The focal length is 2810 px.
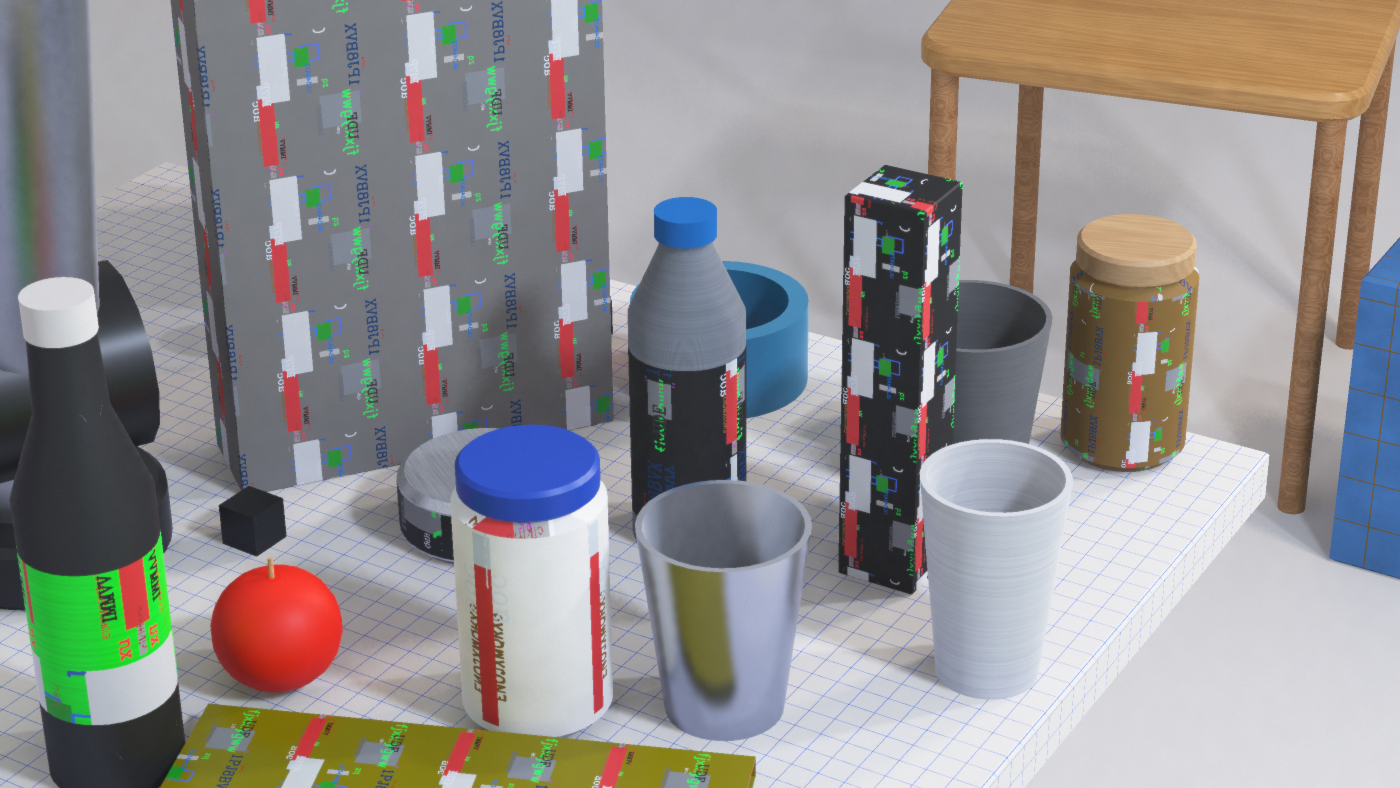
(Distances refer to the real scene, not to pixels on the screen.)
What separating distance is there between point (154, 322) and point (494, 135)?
312 mm

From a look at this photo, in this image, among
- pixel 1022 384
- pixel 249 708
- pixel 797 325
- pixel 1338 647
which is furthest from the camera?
pixel 1338 647

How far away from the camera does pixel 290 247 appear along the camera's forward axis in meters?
1.39

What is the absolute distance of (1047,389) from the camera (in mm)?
3098

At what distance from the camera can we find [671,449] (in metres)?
1.36

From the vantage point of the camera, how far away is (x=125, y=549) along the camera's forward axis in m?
1.17

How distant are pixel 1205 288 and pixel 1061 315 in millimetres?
189

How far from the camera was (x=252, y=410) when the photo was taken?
4.677 ft

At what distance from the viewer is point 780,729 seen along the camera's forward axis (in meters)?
1.26

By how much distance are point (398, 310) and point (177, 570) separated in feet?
0.56

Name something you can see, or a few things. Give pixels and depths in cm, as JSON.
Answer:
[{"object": "cube", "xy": [252, 521], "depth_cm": 138.6}]

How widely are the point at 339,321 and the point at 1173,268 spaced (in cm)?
42.0

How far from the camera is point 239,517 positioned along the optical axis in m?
1.39

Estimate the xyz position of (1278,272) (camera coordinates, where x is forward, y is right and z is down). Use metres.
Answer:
(3.348, 0.688, -0.145)

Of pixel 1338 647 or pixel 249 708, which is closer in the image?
pixel 249 708

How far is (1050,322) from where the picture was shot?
1.39m

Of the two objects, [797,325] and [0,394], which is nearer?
[0,394]

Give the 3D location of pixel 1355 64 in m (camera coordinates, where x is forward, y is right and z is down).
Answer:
(2.705, 0.630, -0.317)
